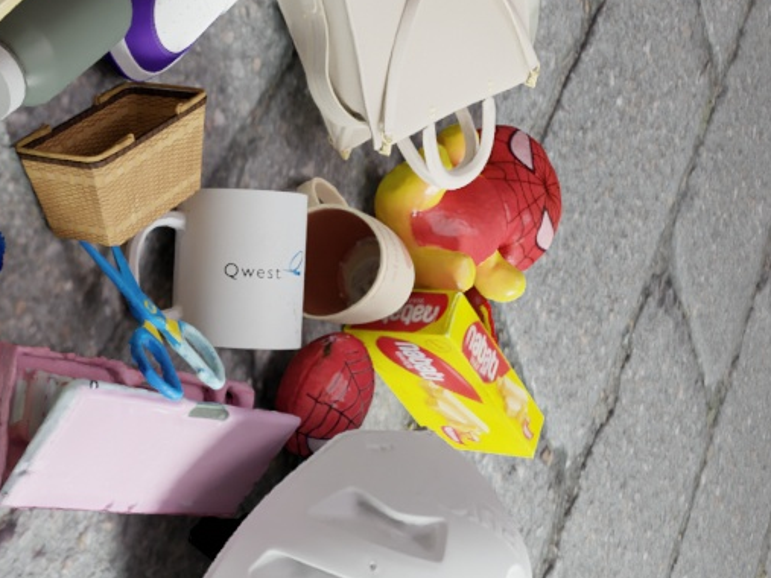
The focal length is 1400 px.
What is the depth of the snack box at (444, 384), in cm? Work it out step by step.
Edges: (413, 292), (502, 455)
Real span across the view ≈ 14.9 cm
Span in pixels = sqrt((502 - 413)^2 + (455 - 292)^2) = 186 px
Distance = focal length * real span / span in pixels = 1400 * 14.9 / 186 = 112.2 cm
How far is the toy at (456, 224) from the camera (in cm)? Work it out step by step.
Edges: (373, 213), (562, 213)
Real span across the view ≈ 15.4 cm
Span in pixels = 562 - 373 = 189 px
Distance = focal length * real span / span in pixels = 1400 * 15.4 / 189 = 114.1 cm
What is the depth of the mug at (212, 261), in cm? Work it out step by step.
Edges: (129, 262), (305, 262)
Real span across the view ≈ 11.1 cm
Span in pixels = 305 - 129 = 176 px
Distance = focal length * real span / span in pixels = 1400 * 11.1 / 176 = 88.3 cm
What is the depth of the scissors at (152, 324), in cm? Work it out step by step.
Edges: (81, 242), (216, 391)
Real span across the view ≈ 11.9 cm
Span in pixels = sqrt((216 - 81)^2 + (391 - 242)^2) = 201 px
Distance = focal length * real span / span in pixels = 1400 * 11.9 / 201 = 82.9 cm
